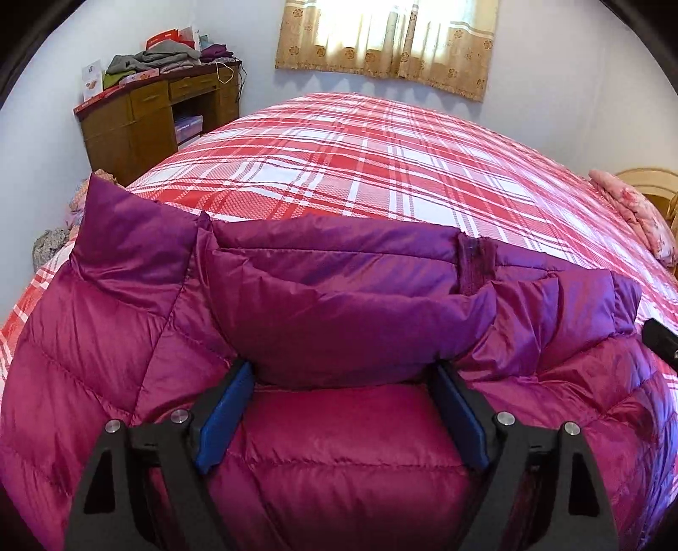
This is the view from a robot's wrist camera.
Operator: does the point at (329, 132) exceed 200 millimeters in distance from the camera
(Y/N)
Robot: Y.
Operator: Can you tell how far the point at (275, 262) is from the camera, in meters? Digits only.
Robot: 0.103
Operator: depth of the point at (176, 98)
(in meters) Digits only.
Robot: 0.940
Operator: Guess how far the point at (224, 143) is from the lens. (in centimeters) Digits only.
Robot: 31.5
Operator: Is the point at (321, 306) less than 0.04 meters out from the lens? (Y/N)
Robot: N.
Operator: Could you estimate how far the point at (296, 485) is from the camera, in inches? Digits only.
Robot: 2.5
